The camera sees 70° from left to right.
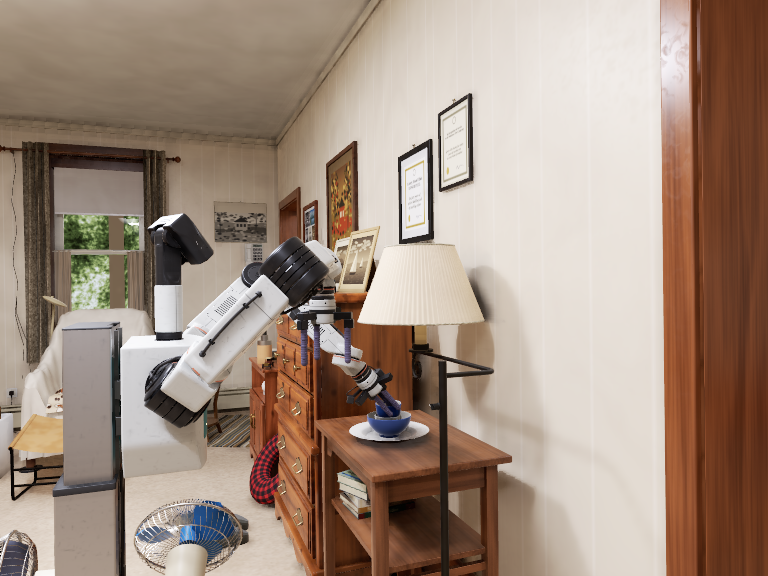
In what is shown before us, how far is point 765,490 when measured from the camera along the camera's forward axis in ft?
4.042

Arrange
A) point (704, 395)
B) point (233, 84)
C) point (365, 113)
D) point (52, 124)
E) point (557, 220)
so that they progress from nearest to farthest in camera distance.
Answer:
point (704, 395) → point (557, 220) → point (365, 113) → point (233, 84) → point (52, 124)

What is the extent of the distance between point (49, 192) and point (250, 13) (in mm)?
3200

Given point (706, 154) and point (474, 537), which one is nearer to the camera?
point (706, 154)

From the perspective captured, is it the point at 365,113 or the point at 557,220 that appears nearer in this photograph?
the point at 557,220

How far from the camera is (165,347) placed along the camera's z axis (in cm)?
122.0

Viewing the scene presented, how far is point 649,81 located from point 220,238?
16.397 feet

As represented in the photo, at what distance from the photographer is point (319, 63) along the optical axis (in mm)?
3900

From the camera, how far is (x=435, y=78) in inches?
92.37

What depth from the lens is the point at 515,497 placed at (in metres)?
1.834

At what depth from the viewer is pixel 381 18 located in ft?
9.642

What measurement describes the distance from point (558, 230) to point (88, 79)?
3.978 meters

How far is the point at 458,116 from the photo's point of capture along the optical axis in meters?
2.142

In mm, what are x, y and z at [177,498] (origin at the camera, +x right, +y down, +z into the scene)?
(-1279, 1304, 3411)

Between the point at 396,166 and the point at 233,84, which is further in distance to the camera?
the point at 233,84

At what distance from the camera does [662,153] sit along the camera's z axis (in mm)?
1236

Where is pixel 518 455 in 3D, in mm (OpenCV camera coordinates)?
(443, 552, 1814)

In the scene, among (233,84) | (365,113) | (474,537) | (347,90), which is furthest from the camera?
(233,84)

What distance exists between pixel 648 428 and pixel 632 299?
310 mm

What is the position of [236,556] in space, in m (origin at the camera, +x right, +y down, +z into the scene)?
(-0.714, 1.300, 2.666)

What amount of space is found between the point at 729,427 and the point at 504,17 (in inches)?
56.02

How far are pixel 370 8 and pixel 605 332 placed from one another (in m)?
2.403

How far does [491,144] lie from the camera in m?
1.941
